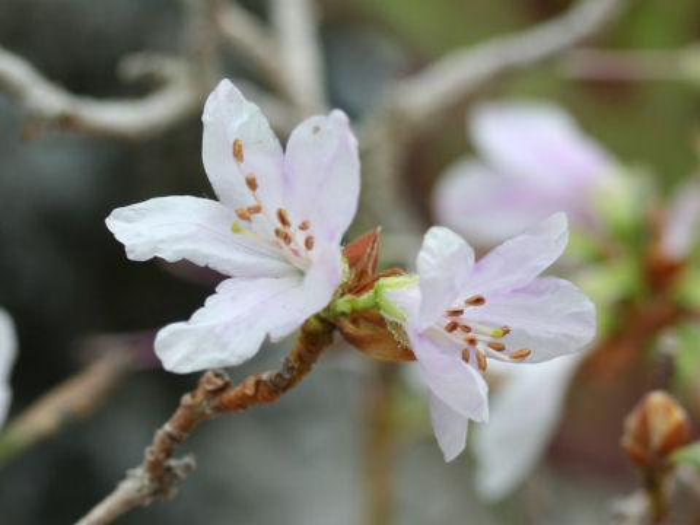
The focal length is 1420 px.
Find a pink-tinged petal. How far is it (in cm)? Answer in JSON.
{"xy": [193, 236], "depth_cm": 15.7}
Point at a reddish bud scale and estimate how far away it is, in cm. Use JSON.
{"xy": [655, 430], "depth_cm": 18.8}
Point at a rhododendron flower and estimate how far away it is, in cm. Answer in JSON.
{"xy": [253, 229], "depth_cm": 16.5}
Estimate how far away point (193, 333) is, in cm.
14.9
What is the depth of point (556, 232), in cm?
15.6
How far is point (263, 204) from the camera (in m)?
0.165
